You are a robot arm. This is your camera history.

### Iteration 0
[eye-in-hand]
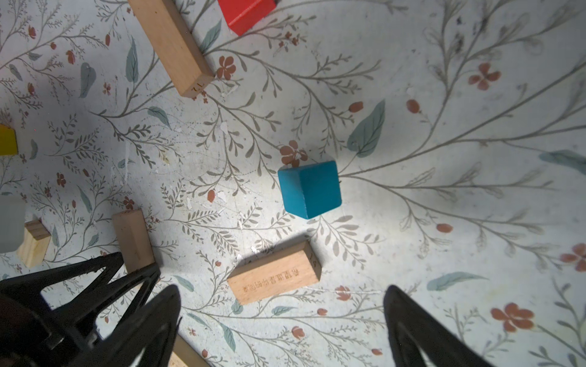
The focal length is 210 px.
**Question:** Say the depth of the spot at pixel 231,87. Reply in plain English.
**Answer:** Estimated at 15.1 cm.

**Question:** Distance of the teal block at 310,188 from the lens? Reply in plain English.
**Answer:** About 12.9 cm from the camera.

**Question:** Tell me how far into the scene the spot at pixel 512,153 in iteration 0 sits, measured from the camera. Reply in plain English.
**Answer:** It's roughly 10.9 cm from the lens.


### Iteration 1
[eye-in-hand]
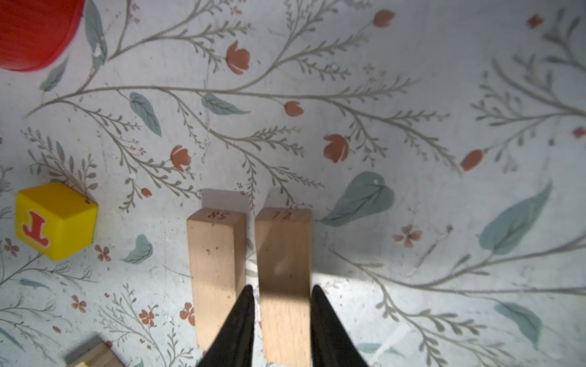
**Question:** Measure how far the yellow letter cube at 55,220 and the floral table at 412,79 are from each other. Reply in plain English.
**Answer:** roughly 17.9 cm


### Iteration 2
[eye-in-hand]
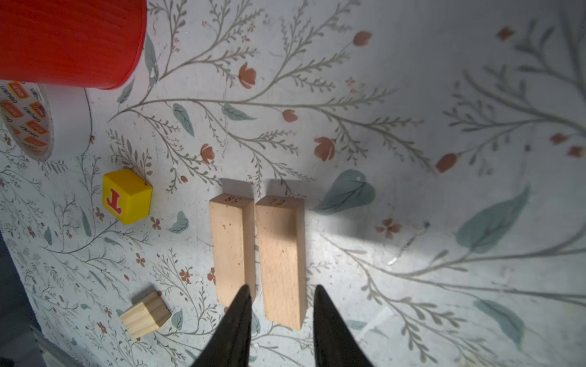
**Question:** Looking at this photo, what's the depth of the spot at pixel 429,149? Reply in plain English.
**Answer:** Looks like 8.9 cm.

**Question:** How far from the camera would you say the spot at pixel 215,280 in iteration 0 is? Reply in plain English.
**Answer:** Close to 19.5 cm.

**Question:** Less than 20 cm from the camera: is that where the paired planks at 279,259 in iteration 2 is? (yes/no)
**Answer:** Yes


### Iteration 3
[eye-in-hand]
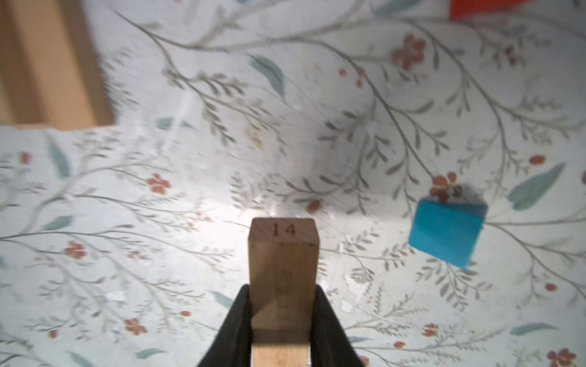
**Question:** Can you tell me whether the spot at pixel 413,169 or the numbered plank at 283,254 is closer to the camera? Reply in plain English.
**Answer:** Should be the numbered plank at 283,254.

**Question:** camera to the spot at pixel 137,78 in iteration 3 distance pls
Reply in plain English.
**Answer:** It's about 11.9 cm away.


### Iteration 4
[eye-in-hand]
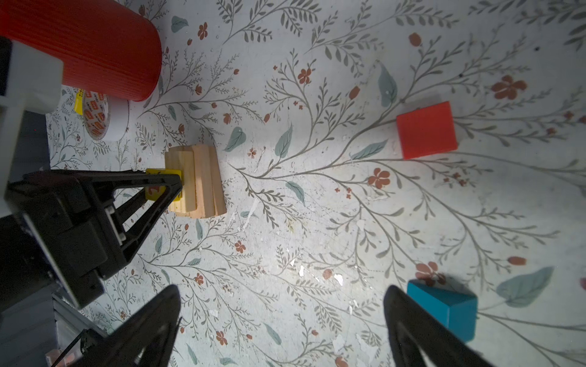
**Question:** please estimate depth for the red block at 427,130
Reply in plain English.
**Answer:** The depth is 13.7 cm.

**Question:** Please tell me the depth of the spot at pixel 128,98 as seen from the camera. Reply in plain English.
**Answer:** Estimated at 29.1 cm.

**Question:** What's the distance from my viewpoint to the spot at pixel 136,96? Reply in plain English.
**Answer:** That's 28.6 cm.

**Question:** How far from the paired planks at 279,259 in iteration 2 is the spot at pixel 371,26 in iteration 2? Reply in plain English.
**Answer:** About 11.5 cm, straight-line.


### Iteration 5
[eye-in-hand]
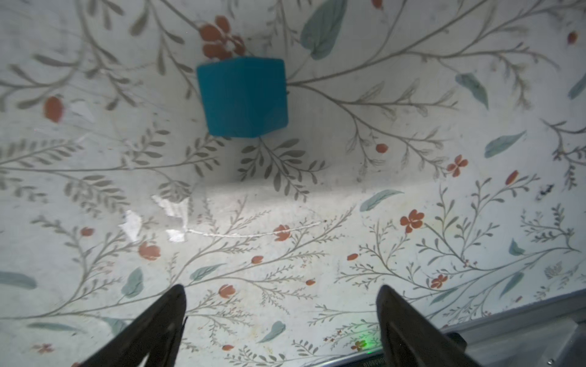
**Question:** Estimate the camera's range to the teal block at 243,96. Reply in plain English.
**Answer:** The depth is 8.6 cm.

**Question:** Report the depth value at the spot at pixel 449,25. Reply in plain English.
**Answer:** Estimated at 10.9 cm.

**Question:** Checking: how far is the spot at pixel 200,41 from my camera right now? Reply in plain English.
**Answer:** Estimated at 9.3 cm.

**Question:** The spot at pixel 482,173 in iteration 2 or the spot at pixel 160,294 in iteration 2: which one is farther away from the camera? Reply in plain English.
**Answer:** The spot at pixel 160,294 in iteration 2 is more distant.

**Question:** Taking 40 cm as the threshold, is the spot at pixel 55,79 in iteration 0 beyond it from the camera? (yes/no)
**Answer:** No

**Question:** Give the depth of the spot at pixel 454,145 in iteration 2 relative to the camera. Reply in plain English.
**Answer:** 8.6 cm or so.

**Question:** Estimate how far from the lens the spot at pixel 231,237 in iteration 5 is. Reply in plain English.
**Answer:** Approximately 13.1 cm.

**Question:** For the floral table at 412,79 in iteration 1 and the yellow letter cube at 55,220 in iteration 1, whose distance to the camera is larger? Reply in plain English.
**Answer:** The yellow letter cube, by depth.

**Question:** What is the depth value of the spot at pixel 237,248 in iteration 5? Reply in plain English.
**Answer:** It's about 13.4 cm away.

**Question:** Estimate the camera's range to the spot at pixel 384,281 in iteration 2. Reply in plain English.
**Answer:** Somewhere near 11.2 cm.

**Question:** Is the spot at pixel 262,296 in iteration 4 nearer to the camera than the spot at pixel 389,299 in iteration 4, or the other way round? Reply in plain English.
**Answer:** The spot at pixel 389,299 in iteration 4.

